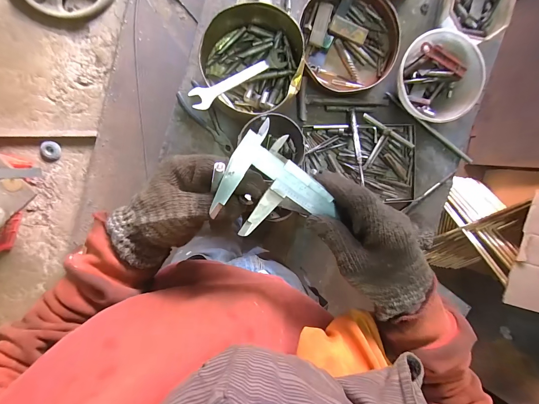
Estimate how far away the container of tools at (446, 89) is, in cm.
53.6
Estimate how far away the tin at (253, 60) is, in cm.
50.8
